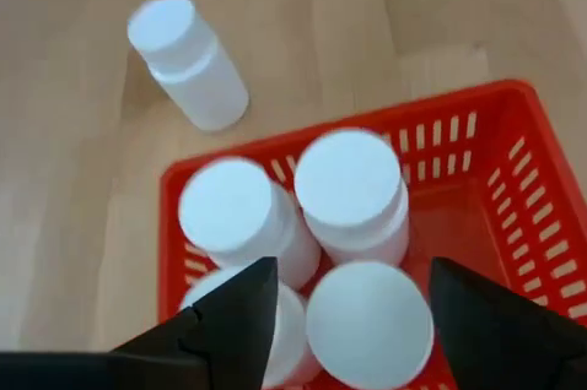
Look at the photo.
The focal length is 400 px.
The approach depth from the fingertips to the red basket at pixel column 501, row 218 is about 0.063 m.
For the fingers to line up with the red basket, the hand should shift 0.074 m to the right.
